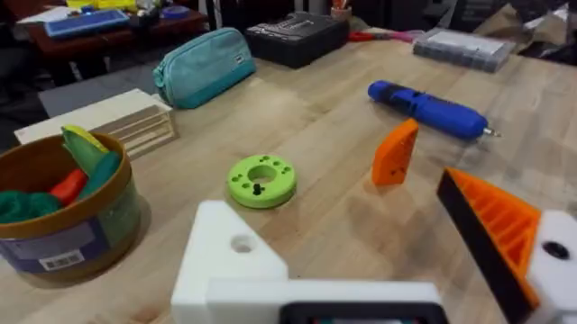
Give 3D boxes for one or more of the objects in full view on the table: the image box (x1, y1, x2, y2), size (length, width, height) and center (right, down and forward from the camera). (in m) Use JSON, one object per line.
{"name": "green round disc", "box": [227, 155, 297, 209], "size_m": [0.084, 0.082, 0.025], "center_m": [-0.034, 0.026, 0.421]}

